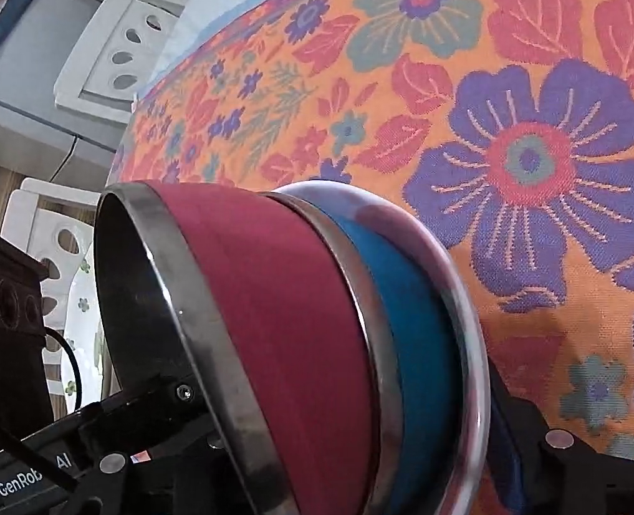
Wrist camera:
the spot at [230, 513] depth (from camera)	2.5 in
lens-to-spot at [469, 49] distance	6.6 in
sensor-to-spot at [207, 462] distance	2.8 in
